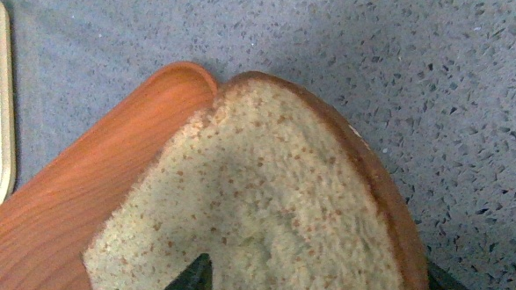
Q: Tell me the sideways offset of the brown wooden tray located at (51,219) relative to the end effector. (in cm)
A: left: 16.1 cm
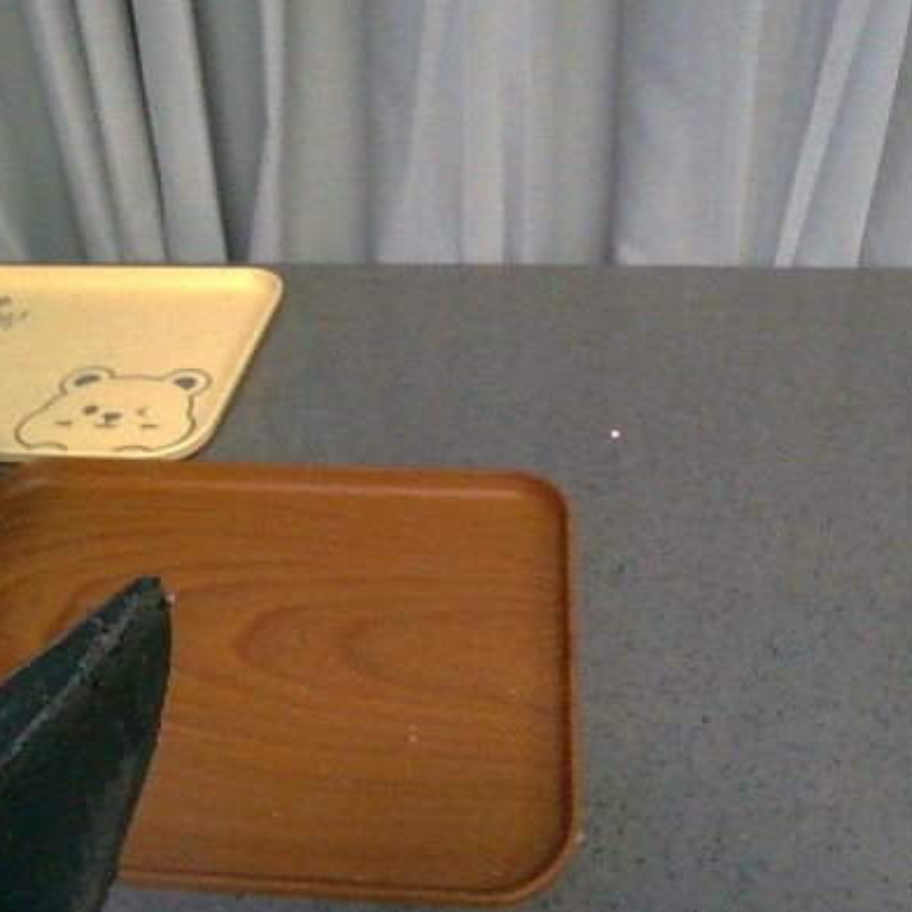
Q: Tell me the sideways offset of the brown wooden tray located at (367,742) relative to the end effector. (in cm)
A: left: 5.3 cm
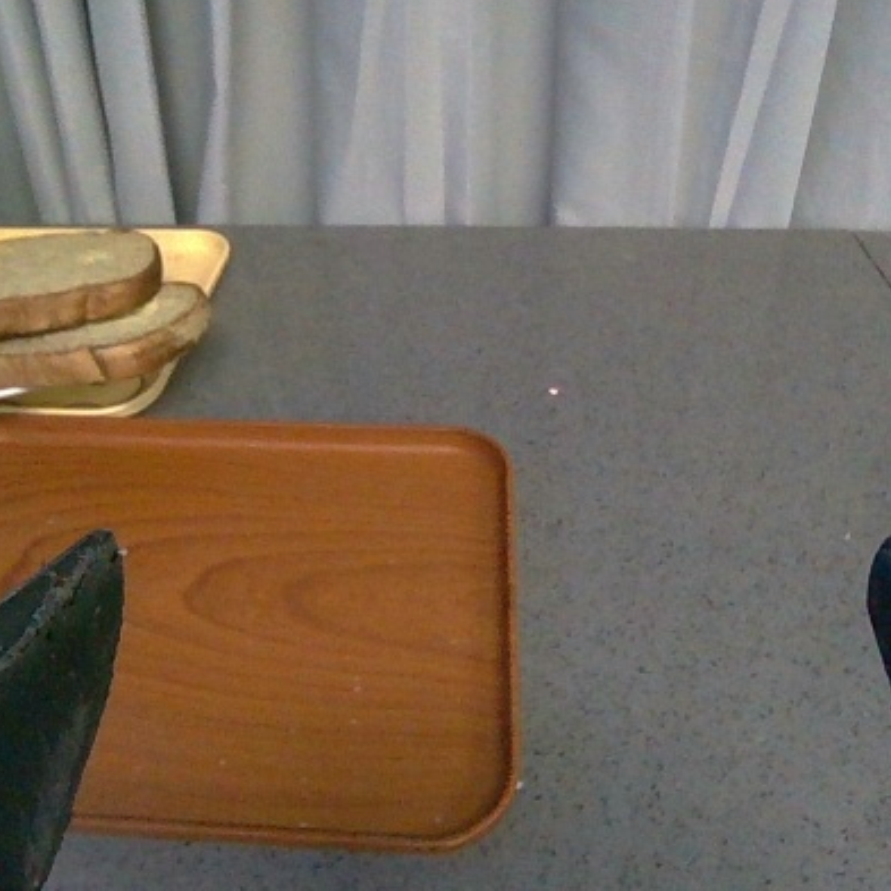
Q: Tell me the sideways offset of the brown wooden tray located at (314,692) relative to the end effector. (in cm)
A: left: 5.3 cm
